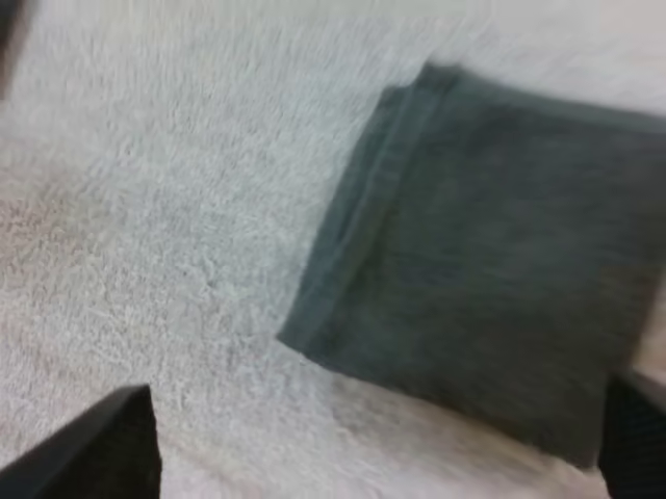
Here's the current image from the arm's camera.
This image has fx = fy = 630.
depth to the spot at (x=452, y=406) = 27.9 centimeters
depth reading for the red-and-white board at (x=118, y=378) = No red-and-white board in view
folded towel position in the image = (x=488, y=301)
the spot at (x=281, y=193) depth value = 31.5 centimeters
